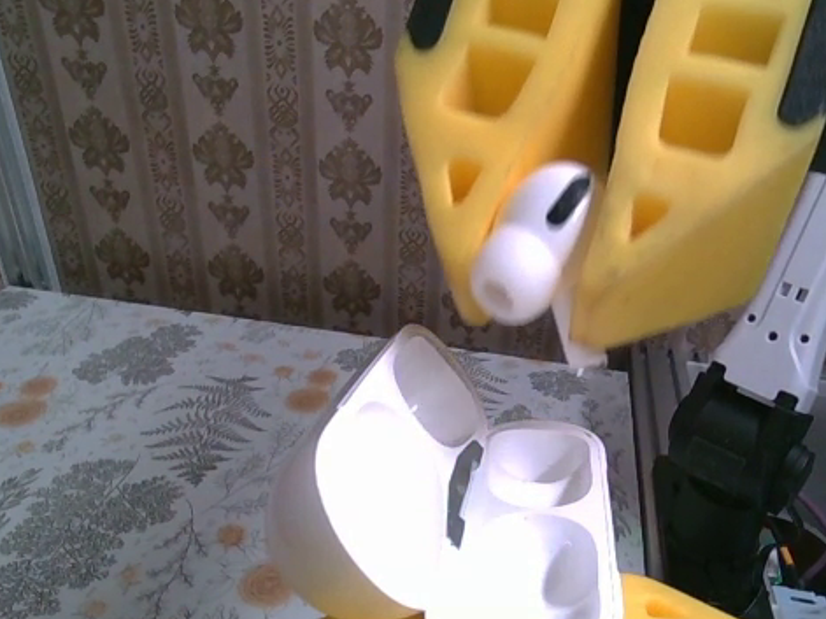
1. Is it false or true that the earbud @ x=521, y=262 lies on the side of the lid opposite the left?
True
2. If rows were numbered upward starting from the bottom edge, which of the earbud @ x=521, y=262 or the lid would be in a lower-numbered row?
The lid
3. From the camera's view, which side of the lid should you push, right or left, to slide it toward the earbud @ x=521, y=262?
Left
